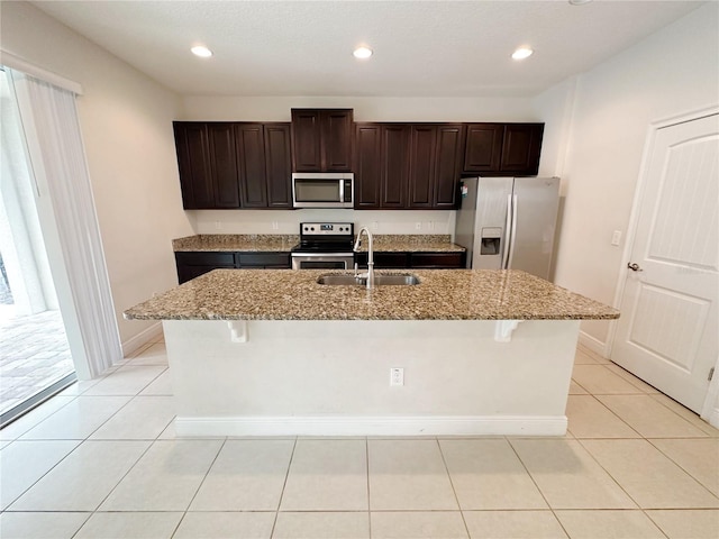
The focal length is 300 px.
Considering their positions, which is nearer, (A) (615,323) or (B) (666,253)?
(B) (666,253)

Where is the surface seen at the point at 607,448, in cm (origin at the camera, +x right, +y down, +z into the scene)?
(143, 103, 171)

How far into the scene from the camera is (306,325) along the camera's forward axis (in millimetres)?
1658

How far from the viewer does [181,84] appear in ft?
10.8

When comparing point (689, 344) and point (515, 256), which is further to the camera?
point (515, 256)

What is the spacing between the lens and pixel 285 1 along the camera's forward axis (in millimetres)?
1861

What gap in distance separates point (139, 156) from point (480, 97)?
12.8ft

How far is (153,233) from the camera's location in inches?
124

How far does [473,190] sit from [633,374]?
2.16m

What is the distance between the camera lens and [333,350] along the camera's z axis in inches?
66.5

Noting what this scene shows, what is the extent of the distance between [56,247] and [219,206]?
1.74 metres

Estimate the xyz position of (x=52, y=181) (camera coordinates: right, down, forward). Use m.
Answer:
(-2.19, -0.63, 2.11)

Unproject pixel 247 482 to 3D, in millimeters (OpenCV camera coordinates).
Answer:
(-564, 1075, 1497)

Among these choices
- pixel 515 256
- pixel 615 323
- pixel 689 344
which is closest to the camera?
pixel 689 344

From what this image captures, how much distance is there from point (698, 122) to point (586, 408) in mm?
2060

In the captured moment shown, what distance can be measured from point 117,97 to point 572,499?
4.35m

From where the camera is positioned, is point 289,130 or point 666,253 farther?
point 289,130

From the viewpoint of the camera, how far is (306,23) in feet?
6.84

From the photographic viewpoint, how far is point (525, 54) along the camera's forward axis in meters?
2.53

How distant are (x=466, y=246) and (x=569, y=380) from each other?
196 cm

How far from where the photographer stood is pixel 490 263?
3.31m

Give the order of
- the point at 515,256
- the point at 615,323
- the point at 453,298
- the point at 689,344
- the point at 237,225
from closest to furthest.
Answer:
the point at 453,298, the point at 689,344, the point at 615,323, the point at 515,256, the point at 237,225

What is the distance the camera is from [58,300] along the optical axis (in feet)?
7.39
